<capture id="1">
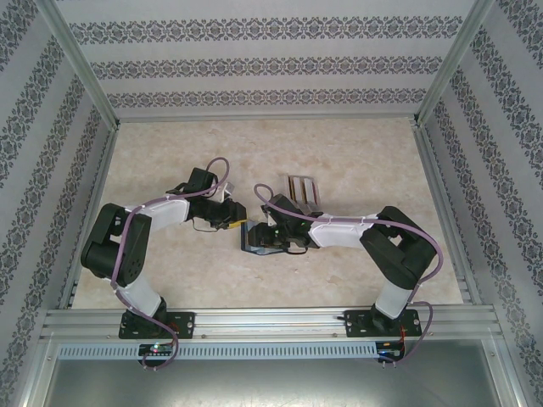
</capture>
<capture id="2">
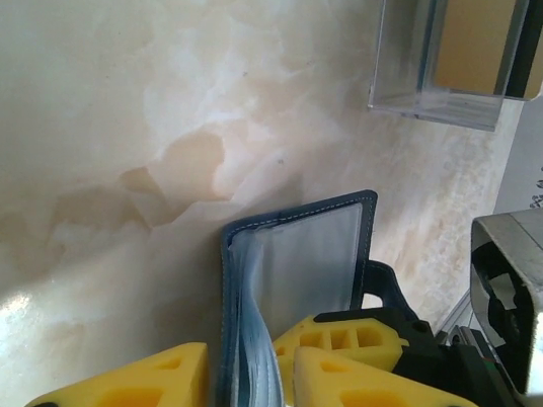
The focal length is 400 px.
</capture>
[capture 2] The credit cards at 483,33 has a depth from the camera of 16.9 cm.
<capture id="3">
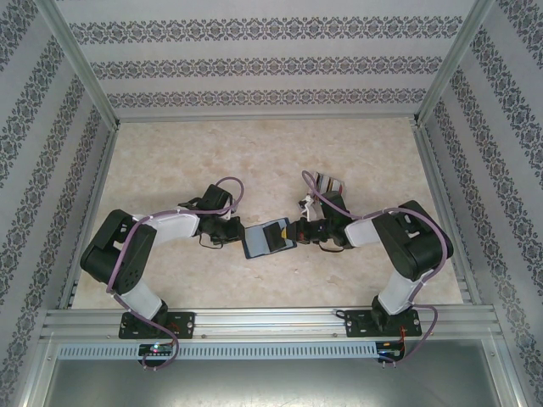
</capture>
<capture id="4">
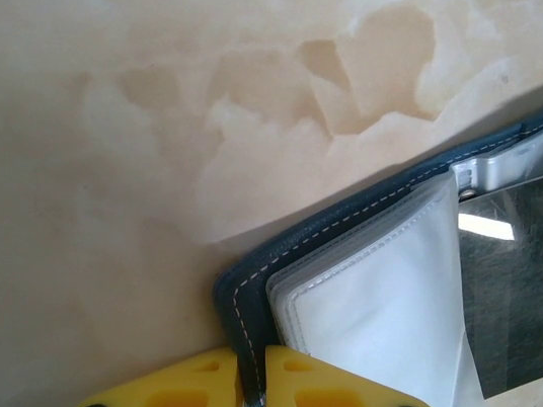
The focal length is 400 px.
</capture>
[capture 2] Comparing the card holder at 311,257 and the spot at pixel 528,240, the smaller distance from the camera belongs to the spot at pixel 528,240.
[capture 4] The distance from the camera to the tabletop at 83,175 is 6.4 cm.
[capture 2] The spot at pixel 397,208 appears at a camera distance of 28.6 cm.
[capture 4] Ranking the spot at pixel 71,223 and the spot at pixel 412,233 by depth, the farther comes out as the spot at pixel 412,233.
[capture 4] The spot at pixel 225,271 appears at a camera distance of 8.3 cm.
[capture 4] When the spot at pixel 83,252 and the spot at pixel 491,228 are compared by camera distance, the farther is the spot at pixel 491,228.
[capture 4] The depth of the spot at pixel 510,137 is 12.1 cm.
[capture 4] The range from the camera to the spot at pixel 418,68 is 10.0 cm.
